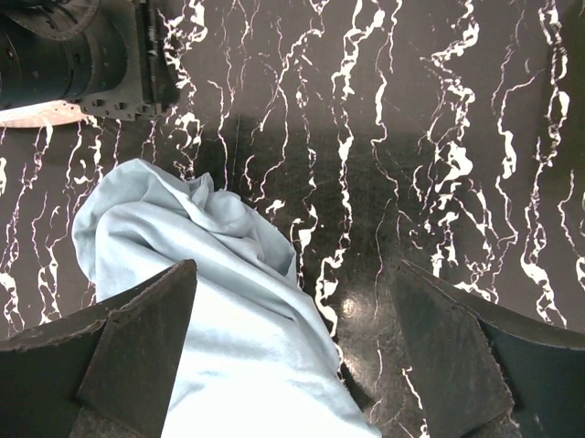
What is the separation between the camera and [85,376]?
72 millimetres

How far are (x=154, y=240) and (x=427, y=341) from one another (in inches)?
11.29

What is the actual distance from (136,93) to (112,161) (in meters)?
0.190

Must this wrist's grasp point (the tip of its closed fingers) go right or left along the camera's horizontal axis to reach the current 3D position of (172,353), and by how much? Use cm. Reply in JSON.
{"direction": "left", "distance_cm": 4.0}

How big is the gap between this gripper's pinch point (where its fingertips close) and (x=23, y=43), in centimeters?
18.4

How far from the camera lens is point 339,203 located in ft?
1.310

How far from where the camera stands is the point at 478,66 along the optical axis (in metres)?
0.399

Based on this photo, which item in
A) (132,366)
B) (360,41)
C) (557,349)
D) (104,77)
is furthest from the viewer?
(360,41)

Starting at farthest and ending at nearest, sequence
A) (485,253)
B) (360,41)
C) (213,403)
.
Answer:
1. (360,41)
2. (485,253)
3. (213,403)

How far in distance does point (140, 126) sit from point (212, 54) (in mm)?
124

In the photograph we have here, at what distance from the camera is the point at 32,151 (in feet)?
1.457

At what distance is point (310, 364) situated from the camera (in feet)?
1.026

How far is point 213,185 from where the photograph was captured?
0.403m

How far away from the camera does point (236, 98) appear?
0.424 metres

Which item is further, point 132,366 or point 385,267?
point 385,267

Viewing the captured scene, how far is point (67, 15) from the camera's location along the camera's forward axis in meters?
0.216

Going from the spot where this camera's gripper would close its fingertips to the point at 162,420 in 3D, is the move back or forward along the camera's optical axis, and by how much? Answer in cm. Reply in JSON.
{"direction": "back", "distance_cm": 3.6}

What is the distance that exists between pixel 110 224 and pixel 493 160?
401 millimetres

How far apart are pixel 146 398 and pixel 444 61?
43.7 cm

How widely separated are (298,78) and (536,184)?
288 millimetres

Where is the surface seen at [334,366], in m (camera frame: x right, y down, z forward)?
(0.036, 0.136, 0.339)

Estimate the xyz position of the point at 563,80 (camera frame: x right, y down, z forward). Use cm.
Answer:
(29.3, -15.6, 38.8)

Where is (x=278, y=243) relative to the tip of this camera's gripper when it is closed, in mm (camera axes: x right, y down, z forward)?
(-18, 3, 246)

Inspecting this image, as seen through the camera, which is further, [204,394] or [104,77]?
[204,394]

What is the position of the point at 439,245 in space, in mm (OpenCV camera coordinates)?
(154, 24, 384)

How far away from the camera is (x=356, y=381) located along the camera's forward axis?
379mm
